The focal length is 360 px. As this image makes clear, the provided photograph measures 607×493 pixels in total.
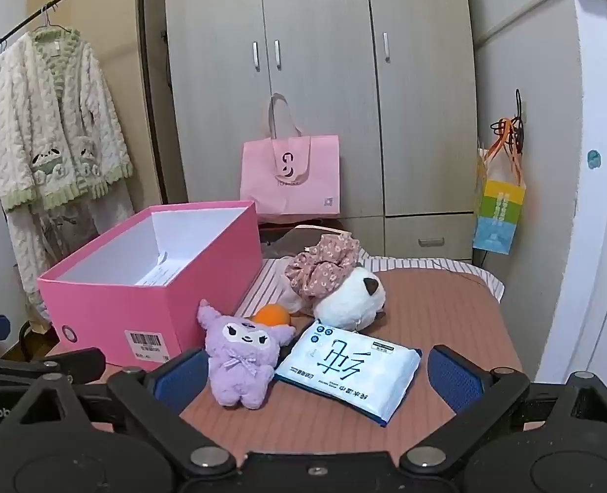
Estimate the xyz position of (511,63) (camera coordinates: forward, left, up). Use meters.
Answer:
(0.831, -0.585, 0.536)

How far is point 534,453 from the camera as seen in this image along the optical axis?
0.05m

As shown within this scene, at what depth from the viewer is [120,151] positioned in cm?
125.3

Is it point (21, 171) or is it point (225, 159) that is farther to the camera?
point (225, 159)

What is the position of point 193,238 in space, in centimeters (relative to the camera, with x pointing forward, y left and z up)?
(62.1, 19.2, 1.5)

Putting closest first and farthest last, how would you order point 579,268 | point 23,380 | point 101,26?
point 23,380 → point 579,268 → point 101,26

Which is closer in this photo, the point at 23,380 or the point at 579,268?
the point at 23,380

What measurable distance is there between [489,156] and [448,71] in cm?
41.3

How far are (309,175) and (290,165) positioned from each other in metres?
0.07

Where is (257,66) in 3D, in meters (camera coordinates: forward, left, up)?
(1.131, 0.158, 0.611)

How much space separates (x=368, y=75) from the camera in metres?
1.12

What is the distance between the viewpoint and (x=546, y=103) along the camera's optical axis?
65.5 cm

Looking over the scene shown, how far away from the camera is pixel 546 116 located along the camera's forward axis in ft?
2.18

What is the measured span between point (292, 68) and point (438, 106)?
506 millimetres

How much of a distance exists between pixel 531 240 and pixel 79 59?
1.60 m

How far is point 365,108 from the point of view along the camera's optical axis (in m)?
1.16

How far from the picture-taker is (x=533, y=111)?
28.99 inches

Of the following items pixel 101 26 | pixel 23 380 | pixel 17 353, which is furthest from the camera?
pixel 17 353

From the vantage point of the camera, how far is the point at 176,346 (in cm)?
34.3

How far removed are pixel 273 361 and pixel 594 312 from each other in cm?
73.7

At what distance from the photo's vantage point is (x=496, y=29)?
887 millimetres

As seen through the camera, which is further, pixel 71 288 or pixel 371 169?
pixel 371 169

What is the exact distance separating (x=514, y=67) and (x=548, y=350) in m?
0.76
